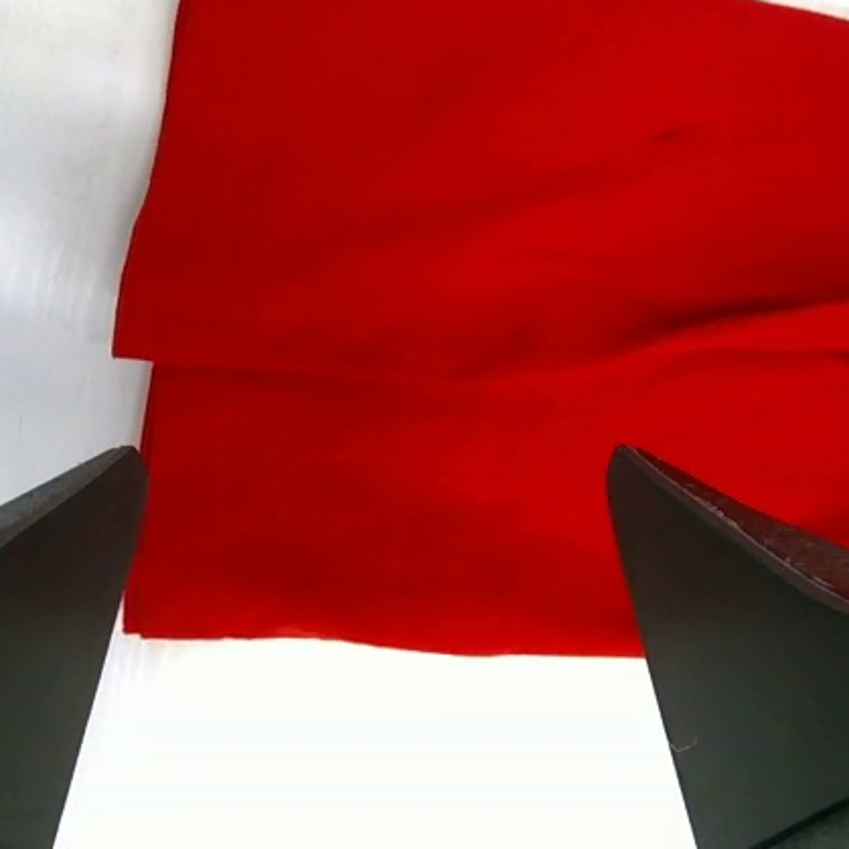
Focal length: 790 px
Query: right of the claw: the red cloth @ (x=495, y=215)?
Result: Yes.
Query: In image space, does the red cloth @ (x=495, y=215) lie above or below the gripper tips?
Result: Above.
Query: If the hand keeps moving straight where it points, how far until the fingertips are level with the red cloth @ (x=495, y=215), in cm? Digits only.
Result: 9.7
